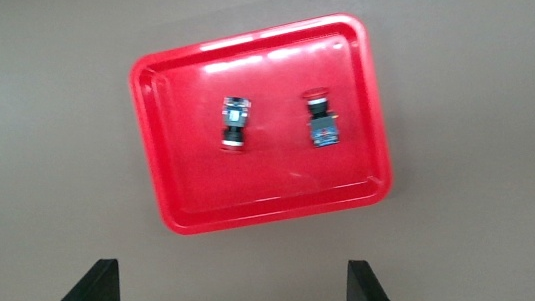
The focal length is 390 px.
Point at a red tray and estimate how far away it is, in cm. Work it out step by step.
Position in the image: (212, 188)
Endpoints: (146, 150), (379, 104)
Span in pixels = √((379 − 146)² + (150 − 104)²) = 237 px
Real span ≈ 32.8 cm
Depth = focal length × real span ÷ span in pixels = 390 × 32.8 ÷ 237 = 54.0 cm
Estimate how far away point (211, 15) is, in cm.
54.8
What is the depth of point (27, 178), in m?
0.599
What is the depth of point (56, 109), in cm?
58.3
